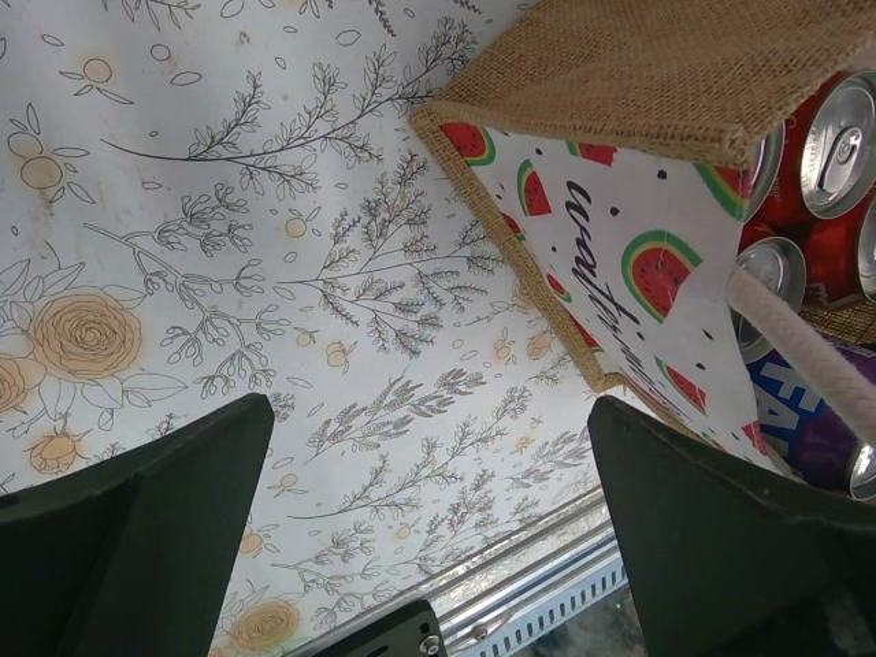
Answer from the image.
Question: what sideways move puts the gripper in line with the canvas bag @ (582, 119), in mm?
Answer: 50 millimetres right.

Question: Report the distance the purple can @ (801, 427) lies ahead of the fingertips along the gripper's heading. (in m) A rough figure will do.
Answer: ~0.03 metres.

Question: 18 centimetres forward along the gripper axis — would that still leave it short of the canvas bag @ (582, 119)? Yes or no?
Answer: No.

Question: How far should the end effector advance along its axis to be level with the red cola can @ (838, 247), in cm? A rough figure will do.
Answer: ~9 centimetres.

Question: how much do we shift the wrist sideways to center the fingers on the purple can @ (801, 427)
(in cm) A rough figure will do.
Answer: 15 centimetres right.

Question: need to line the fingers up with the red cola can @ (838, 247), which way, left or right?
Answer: Right.

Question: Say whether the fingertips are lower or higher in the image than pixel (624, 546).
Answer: Higher.

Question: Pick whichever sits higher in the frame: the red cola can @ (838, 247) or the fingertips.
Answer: The red cola can @ (838, 247).

